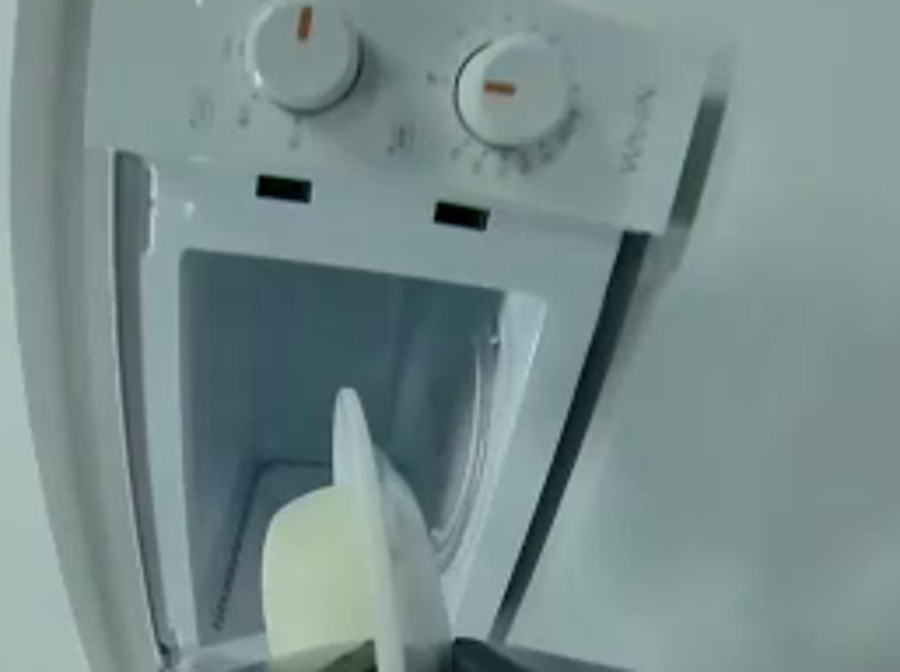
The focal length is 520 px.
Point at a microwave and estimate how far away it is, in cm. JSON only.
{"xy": [355, 201], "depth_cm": 21.7}
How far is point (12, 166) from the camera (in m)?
0.69
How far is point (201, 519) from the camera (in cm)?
31.3
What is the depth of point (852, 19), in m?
0.13
